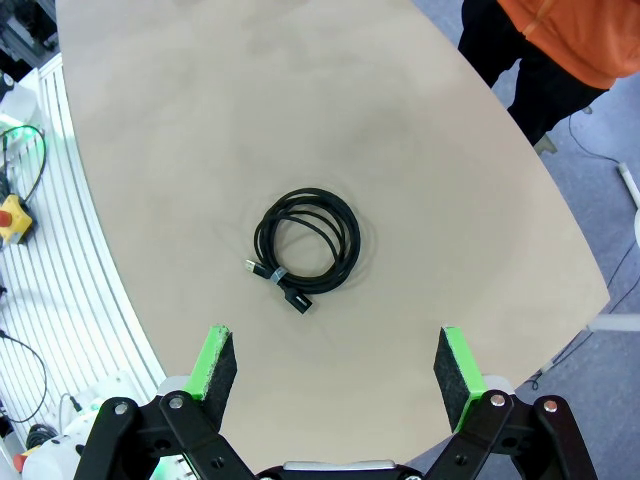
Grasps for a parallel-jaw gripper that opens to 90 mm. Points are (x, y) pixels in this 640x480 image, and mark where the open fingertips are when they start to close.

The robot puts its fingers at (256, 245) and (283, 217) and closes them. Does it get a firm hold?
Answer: No

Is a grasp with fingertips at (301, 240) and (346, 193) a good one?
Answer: Yes

